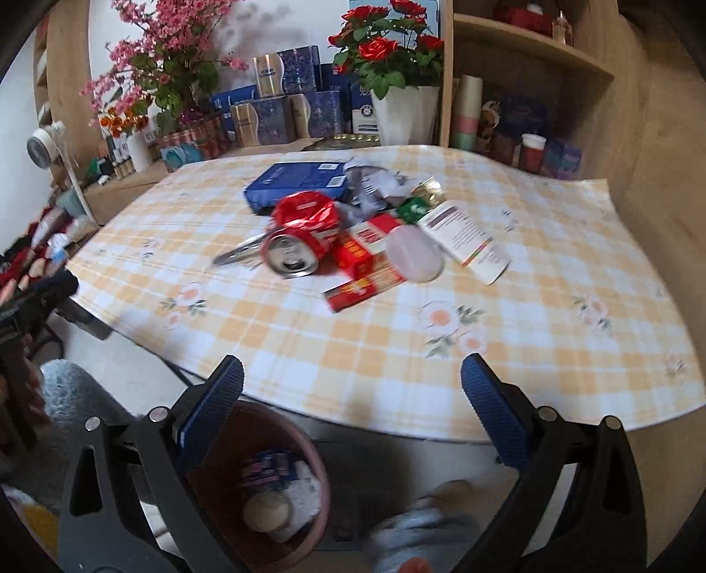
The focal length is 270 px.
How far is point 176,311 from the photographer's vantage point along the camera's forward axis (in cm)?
25.4

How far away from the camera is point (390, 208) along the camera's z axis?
0.34m

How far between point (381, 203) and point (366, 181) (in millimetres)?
35

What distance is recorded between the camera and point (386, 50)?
0.37 m

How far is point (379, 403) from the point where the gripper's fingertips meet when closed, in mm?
78

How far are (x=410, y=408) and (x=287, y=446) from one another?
14.44 inches

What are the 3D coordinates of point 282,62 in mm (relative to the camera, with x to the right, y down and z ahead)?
(-222, -683, 618)

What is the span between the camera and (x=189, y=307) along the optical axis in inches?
10.16

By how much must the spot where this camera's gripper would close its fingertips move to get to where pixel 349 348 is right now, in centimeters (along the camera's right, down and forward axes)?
(-0.5, 1.8, 9.1)

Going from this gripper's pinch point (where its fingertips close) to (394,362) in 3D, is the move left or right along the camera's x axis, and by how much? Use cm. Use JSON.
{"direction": "right", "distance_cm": 3.1}

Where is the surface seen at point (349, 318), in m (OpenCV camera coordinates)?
(-0.004, 0.032, 0.242)

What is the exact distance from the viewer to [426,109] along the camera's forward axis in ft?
1.71

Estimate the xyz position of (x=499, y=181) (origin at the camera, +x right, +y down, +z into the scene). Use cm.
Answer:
(29.1, -20.2, 46.0)

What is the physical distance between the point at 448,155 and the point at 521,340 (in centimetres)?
48.4

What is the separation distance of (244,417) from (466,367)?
0.36 metres

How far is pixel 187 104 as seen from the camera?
0.80 meters

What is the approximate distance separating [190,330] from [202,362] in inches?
1.74

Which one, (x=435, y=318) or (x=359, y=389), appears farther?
(x=435, y=318)

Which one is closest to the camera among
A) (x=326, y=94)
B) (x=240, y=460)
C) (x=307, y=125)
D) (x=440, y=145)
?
(x=240, y=460)

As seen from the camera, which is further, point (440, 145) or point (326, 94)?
point (326, 94)

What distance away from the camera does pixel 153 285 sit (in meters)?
0.28

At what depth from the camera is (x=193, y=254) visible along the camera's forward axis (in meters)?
0.33

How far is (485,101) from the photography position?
57.6 centimetres

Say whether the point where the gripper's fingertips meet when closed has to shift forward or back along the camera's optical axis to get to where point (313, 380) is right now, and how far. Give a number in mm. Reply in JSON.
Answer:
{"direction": "forward", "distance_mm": 71}

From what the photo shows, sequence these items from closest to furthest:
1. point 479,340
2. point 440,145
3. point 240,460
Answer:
1. point 479,340
2. point 240,460
3. point 440,145

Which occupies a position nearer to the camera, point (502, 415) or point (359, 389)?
point (502, 415)

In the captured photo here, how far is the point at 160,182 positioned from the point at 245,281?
1.978ft
